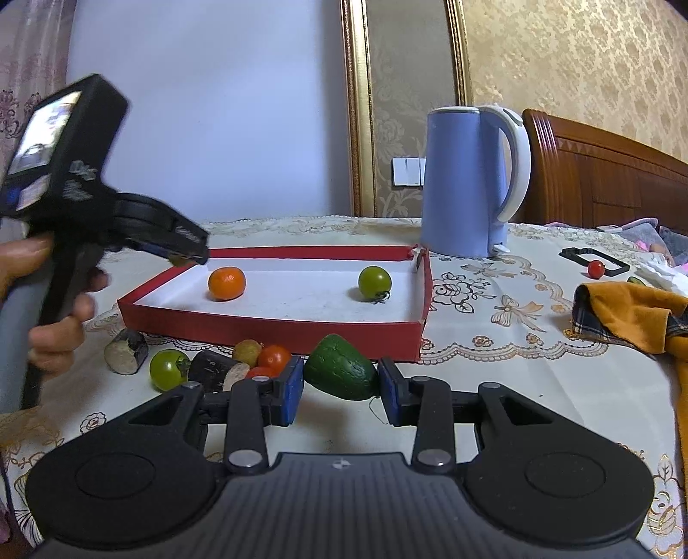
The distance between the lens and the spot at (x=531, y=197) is nine hundred fifty-five millimetres.
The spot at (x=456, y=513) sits forty-one millimetres from the camera.
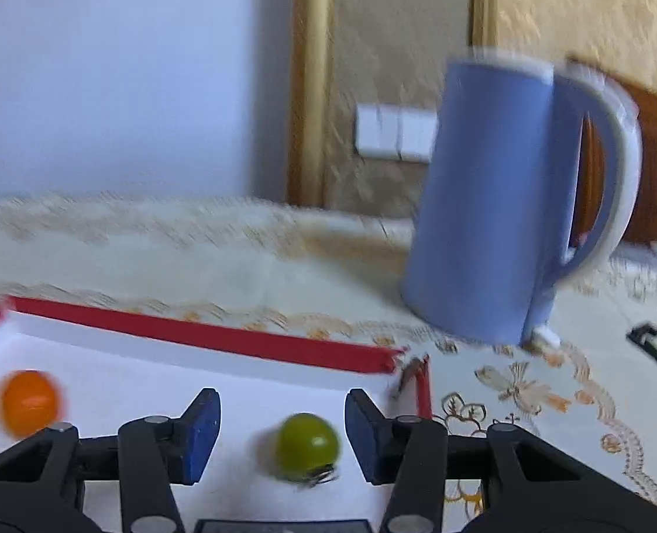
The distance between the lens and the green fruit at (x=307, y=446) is one hundred ninety-nine millimetres.
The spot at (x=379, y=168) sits eight hundred sixty-eight millimetres from the camera.
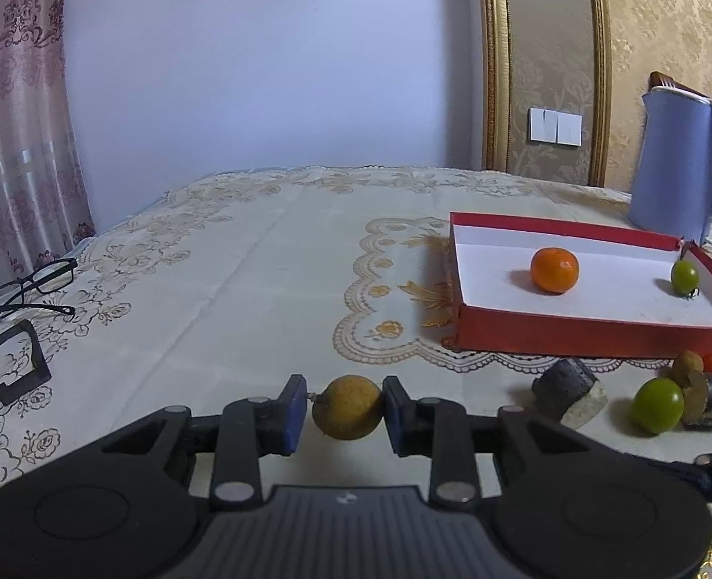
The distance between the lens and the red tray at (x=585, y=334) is two hundred sixteen millimetres.
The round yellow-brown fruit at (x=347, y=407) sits one hundred twenty-eight millimetres from the camera.
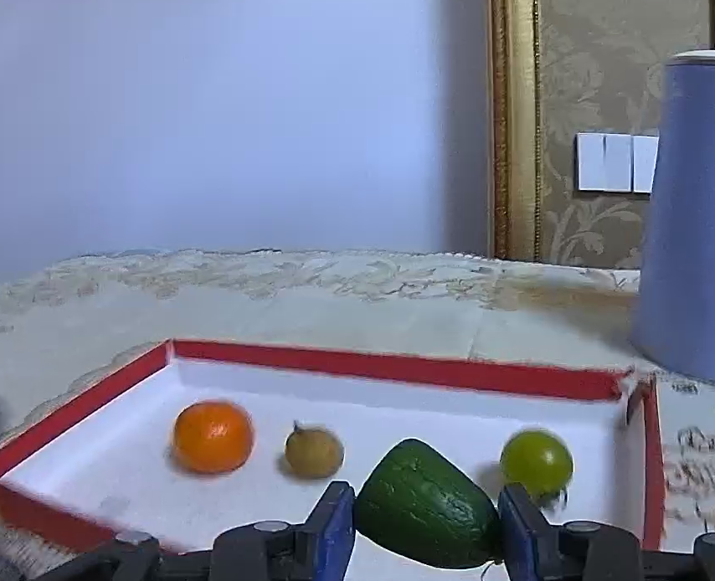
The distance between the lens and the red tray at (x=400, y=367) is three hundred seventy-seven millimetres.
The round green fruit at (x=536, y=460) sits two hundred sixty-eight millimetres from the camera.
